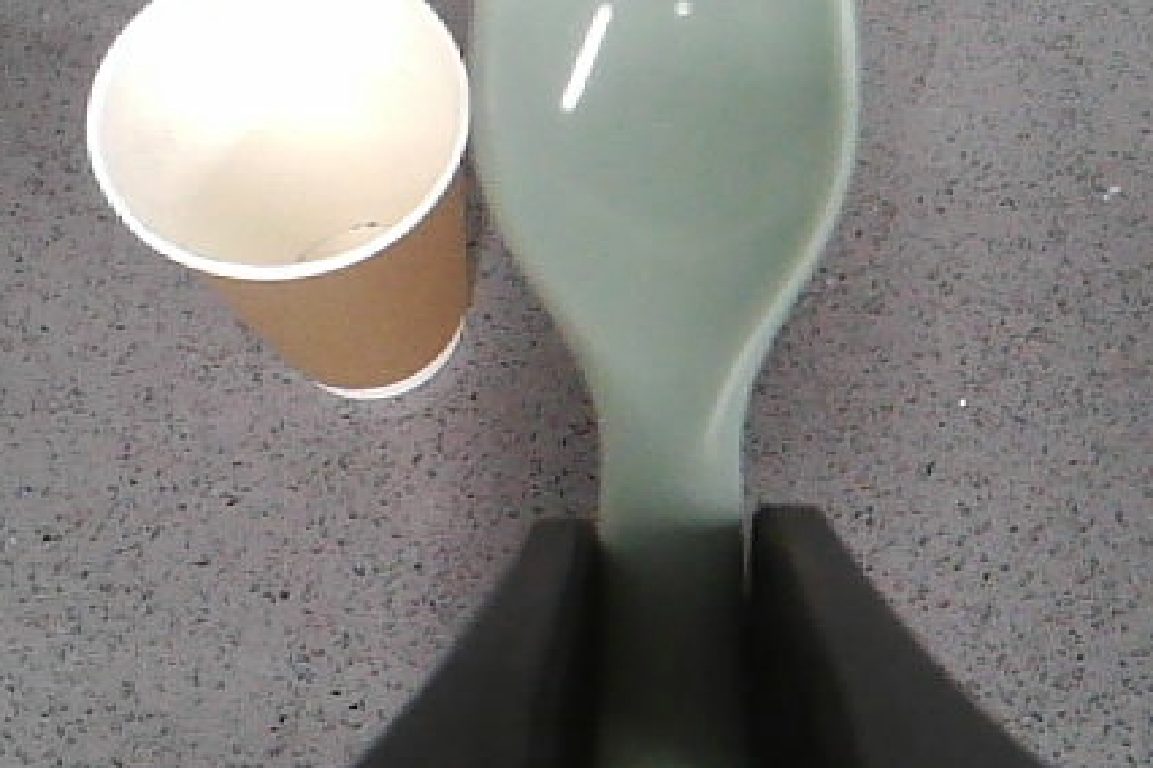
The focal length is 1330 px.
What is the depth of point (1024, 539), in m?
0.408
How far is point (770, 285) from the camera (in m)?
0.125
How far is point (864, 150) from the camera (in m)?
0.463
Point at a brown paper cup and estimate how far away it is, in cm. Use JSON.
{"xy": [277, 109], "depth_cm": 36.6}
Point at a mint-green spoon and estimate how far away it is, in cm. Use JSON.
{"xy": [661, 12], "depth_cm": 13.2}
